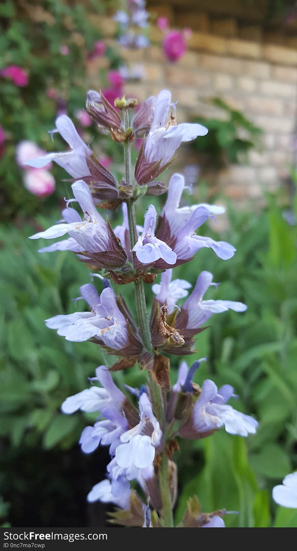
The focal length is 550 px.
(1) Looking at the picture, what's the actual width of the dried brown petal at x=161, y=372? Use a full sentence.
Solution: Width-wise, the dried brown petal at x=161, y=372 comes in at 0.2 inches.
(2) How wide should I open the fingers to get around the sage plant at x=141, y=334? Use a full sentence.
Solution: The real-world width of the sage plant at x=141, y=334 is close to 2.4 inches.
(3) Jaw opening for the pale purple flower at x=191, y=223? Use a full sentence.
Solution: The width of the pale purple flower at x=191, y=223 is 0.7 inches.
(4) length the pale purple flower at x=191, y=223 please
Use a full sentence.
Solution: The estimate for the length of the pale purple flower at x=191, y=223 is 1.2 inches.
